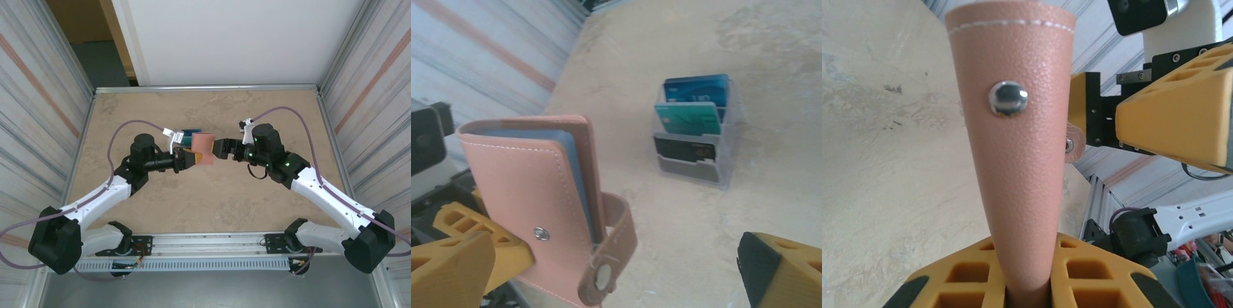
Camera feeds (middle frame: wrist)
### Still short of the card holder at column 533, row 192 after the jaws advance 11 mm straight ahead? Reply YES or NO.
YES

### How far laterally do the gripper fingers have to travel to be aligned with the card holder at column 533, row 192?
left by 3.8 cm

